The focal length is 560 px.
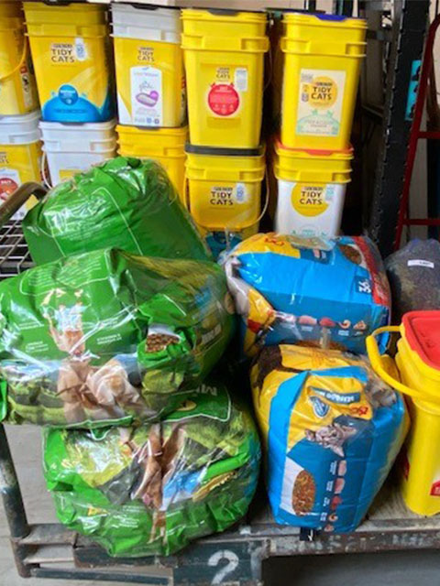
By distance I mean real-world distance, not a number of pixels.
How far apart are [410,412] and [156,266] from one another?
60 cm

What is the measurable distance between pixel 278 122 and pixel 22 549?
1.66 metres

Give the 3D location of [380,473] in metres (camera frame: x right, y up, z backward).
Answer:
(0.32, -0.36, -1.10)

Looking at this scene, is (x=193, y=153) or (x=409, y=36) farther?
(x=193, y=153)

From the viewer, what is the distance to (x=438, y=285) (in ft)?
4.56

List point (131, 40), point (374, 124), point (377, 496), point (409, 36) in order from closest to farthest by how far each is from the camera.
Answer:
point (377, 496) < point (409, 36) < point (131, 40) < point (374, 124)

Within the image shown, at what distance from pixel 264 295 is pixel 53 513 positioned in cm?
92

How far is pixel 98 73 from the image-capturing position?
84.0 inches

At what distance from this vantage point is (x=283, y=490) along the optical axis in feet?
3.63

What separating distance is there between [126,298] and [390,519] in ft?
2.38

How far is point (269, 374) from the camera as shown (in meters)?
1.17

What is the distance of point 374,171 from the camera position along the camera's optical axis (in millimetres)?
2477

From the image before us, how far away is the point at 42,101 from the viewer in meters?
2.18

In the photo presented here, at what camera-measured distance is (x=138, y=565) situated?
1.12m

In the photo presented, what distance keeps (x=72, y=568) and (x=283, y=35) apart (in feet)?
5.70

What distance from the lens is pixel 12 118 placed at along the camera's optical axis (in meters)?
2.21

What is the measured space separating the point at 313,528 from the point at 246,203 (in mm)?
1286

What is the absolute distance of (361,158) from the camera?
8.55 ft

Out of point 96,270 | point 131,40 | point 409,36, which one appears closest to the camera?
point 96,270

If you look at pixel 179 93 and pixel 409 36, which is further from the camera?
pixel 179 93

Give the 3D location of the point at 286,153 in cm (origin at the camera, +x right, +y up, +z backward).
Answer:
(24, 50, -198)

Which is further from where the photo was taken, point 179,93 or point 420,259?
point 179,93

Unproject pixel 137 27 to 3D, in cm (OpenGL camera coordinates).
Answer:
(-29, 95, -199)
